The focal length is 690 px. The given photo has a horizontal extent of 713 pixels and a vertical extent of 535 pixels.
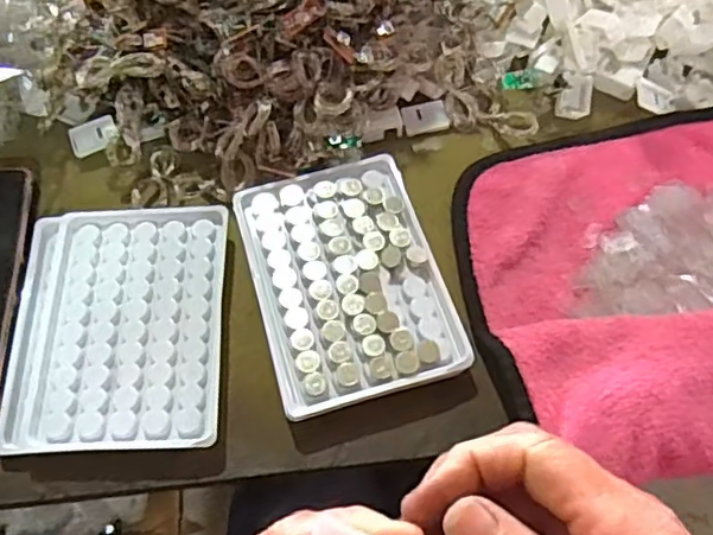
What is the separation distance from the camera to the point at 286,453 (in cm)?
34.1

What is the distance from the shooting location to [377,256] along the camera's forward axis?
0.364m

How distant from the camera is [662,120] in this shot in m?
0.416

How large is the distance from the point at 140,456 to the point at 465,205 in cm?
21.8

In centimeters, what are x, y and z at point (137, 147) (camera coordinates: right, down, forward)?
(-12.9, -7.0, 39.6)

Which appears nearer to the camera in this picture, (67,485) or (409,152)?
(67,485)

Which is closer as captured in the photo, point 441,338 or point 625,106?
point 441,338

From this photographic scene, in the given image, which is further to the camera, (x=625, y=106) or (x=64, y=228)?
(x=625, y=106)

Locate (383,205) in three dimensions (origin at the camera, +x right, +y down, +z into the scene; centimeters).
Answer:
(1.5, -3.4, 37.7)

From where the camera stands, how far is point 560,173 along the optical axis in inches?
15.87

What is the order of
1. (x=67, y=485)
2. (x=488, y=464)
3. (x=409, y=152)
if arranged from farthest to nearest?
(x=409, y=152) > (x=67, y=485) > (x=488, y=464)

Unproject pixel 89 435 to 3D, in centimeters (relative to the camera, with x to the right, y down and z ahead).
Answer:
(-12.9, 8.1, 33.4)

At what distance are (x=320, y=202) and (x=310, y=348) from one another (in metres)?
0.083

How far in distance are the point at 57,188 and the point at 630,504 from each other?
34.1 centimetres

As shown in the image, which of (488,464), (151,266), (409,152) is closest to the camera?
(488,464)

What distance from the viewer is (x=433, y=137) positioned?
422 millimetres

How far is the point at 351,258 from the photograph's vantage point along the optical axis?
36.3cm

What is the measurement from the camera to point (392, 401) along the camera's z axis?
0.354 metres

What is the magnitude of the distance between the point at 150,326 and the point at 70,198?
105mm

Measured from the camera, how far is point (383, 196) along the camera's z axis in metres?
0.380

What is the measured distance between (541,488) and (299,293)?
155mm

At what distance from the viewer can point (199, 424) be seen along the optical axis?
13.19 inches

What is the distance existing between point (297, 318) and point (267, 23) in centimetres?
15.8
